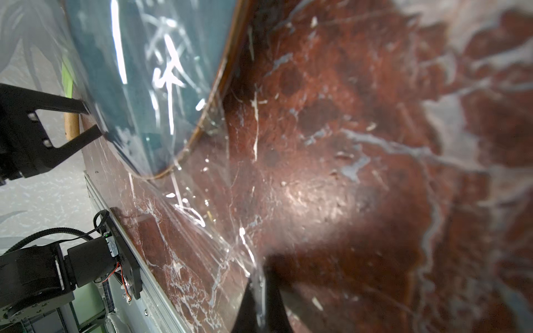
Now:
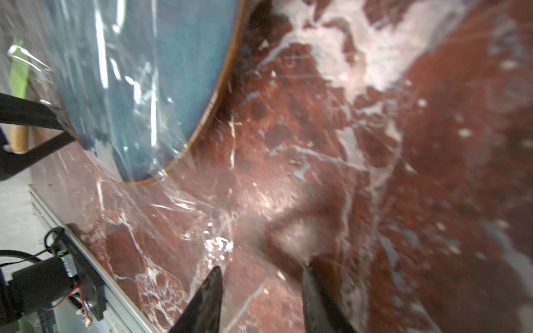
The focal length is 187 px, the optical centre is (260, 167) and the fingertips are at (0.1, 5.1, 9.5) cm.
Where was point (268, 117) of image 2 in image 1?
[305, 89]
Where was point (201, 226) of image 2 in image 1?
[219, 227]
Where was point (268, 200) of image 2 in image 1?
[301, 205]
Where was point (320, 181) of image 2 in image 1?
[386, 184]
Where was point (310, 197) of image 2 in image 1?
[366, 208]
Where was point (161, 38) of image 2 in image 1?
out of view
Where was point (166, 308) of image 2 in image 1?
[190, 303]
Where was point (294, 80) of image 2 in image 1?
[348, 25]
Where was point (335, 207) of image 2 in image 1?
[410, 227]
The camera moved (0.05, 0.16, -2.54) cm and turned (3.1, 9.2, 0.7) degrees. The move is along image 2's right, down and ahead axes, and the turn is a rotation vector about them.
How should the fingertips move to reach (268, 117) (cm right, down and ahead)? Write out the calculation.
Same point in image 1: (305, 89)
Lens distortion: small
With the camera's turn undone = (305, 89) rotated by (-3.1, -9.2, -0.7) degrees = (273, 102)
Disparity in y = 102 - 117 = -15 px
Pixels from centre = 102 - 167 = -65 px
Depth = (focal length * move down - pixels from centre * move ahead) / disparity = (187 * 0.16 - (-65) * (-2.54)) / (-15) = (29.92 - 165.1) / (-15) = -135.18 / (-15) = 9.0 cm
Right of the camera ~ 0.4 cm
Down from the camera ~ -2.2 cm
From the fingertips = (right, down, depth) - fingertips = (0.4, -2.2, 9.0) - (0.1, 5.1, 9.5) = (0.3, -7.3, -0.5) cm
Between the fingers? no
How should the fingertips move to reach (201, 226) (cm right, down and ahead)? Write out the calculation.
Same point in image 1: (219, 227)
Lens distortion: small
With the camera's turn undone = (219, 227) rotated by (-3.1, -9.2, -0.7) degrees = (186, 242)
Disparity in y = 242 - 226 = 16 px
Pixels from centre = 242 - 167 = 75 px
Depth = (focal length * move down - pixels from centre * move ahead) / disparity = (187 * 0.16 - 75 * (-2.54)) / 16 = (29.92 - (-190.5)) / 16 = 220.42 / 16 = 13.8 cm
Right of the camera ~ -4.3 cm
Down from the camera ~ 4.0 cm
From the fingertips = (right, down, depth) - fingertips = (-4.3, 4.0, 13.8) - (0.1, 5.1, 9.5) = (-4.4, -1.1, 4.3) cm
Between the fingers? no
